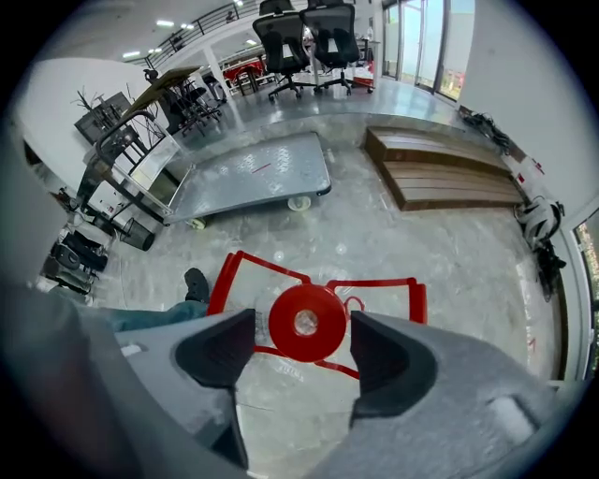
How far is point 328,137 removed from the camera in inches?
35.65

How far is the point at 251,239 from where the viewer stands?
73.6 cm

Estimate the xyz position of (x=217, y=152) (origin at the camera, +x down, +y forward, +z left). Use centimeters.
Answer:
(-74.1, 92.1, 66.8)

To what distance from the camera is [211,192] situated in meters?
0.675

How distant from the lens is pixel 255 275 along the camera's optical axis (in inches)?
25.84

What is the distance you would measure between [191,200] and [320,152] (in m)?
0.790

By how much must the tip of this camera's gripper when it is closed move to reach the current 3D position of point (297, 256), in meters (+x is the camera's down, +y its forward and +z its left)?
(0.009, 0.555, 0.009)

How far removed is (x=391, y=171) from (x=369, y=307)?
745 millimetres

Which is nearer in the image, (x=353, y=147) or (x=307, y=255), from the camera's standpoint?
(x=307, y=255)

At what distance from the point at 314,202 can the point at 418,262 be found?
0.625 meters

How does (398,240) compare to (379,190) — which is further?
(379,190)

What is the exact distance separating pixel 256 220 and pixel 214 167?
0.485 metres

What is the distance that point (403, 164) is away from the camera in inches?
27.37

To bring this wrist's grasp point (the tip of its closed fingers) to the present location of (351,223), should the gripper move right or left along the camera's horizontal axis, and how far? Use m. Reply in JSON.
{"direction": "right", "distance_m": 0.268}

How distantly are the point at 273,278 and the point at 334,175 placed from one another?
72.4 centimetres

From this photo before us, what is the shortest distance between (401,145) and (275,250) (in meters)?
0.968

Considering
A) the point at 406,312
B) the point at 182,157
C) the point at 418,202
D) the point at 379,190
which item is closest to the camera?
the point at 406,312

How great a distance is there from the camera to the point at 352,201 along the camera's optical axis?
2.443 feet

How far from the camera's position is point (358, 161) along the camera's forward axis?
0.878 m

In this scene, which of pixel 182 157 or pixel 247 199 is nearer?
pixel 247 199

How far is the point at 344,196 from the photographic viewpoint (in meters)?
0.764

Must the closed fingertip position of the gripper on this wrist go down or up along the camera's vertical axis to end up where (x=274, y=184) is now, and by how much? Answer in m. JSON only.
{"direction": "up", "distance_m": 0.326}

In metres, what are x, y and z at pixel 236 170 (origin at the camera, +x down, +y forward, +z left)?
(-0.422, 0.718, 0.370)

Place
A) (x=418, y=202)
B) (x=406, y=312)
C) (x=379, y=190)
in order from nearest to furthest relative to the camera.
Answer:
1. (x=406, y=312)
2. (x=418, y=202)
3. (x=379, y=190)

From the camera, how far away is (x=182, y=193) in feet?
2.411

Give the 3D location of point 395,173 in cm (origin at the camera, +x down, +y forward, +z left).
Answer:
(-40.5, 67.2, -54.6)

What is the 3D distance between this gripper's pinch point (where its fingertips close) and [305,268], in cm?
53.3
